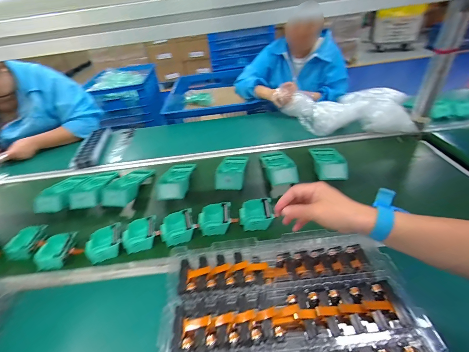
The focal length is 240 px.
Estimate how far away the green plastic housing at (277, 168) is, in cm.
79.7
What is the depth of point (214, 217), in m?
0.604
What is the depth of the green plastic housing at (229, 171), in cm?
78.9
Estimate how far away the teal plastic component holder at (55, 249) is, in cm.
59.3
